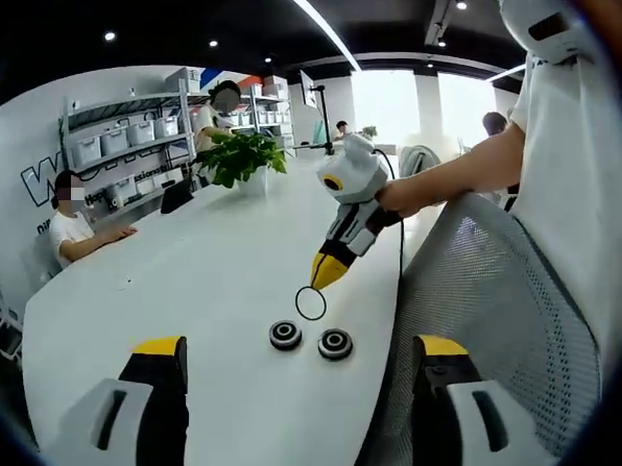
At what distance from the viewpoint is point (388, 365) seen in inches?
9.02

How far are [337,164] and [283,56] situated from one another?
527.5 cm

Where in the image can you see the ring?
(311,303)

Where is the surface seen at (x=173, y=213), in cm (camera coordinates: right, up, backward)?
(-66.5, 10.1, -92.4)

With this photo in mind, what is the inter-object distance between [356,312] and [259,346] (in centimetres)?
15.0

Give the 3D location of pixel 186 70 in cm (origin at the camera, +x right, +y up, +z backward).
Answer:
(-158.7, 211.4, -191.9)

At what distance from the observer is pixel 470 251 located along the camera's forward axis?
222 mm

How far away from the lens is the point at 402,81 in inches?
157.77

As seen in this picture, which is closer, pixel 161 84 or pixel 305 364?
pixel 305 364

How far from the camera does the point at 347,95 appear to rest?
177.30 inches

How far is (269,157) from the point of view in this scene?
876 mm

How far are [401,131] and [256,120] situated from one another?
323.8cm

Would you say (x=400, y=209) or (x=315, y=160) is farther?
(x=315, y=160)

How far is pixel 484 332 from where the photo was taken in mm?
142

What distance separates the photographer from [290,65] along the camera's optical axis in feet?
13.649

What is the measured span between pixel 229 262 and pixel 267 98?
4.146 metres

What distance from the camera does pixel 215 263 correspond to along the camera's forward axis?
1.568 ft

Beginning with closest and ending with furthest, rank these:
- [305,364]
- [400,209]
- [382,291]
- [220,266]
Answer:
1. [305,364]
2. [400,209]
3. [382,291]
4. [220,266]
